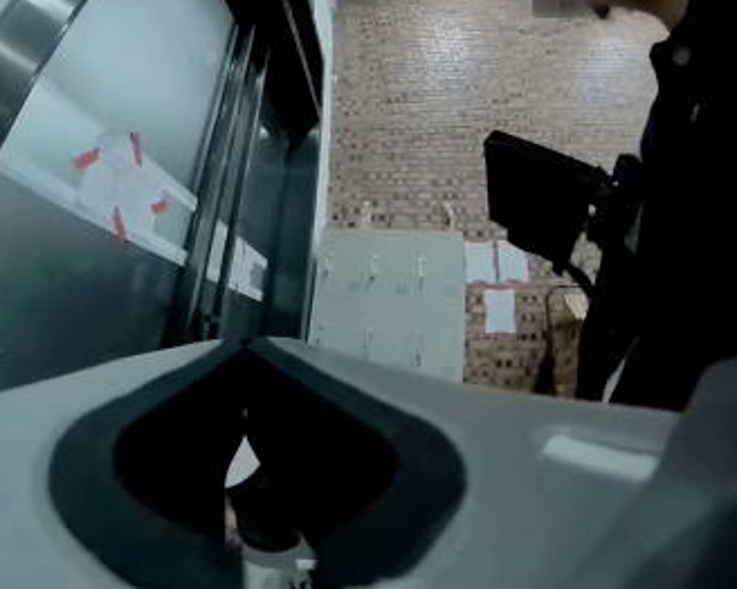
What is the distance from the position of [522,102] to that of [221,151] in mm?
3046

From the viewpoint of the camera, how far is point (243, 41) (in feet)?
3.804

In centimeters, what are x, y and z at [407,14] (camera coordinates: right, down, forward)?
(70.4, -313.4, 319.7)

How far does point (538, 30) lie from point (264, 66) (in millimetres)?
3544

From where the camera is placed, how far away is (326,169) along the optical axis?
2.756 m

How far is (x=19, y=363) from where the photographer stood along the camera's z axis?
45.6 cm

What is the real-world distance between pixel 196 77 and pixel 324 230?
1434mm

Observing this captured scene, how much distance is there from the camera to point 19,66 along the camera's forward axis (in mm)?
188

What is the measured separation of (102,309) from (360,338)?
5.242 ft

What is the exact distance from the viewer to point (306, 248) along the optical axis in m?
2.117

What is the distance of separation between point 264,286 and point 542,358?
1.984 meters

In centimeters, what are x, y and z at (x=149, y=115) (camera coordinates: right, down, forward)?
(-60.1, -48.4, 71.6)

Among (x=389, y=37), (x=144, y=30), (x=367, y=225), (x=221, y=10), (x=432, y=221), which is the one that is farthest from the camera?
(x=389, y=37)

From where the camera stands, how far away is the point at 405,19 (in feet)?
10.453

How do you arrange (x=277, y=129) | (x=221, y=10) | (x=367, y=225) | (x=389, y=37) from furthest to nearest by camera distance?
(x=389, y=37) → (x=367, y=225) → (x=277, y=129) → (x=221, y=10)

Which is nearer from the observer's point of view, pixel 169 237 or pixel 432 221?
pixel 169 237

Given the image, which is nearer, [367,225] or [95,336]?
[95,336]

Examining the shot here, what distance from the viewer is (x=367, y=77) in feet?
9.897

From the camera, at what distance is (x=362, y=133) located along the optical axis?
2886 millimetres

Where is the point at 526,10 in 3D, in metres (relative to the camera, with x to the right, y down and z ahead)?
(2.195, -3.098, 3.213)

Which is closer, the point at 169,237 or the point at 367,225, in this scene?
the point at 169,237

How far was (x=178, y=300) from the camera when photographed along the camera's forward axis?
983 millimetres

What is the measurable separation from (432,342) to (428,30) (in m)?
3.290
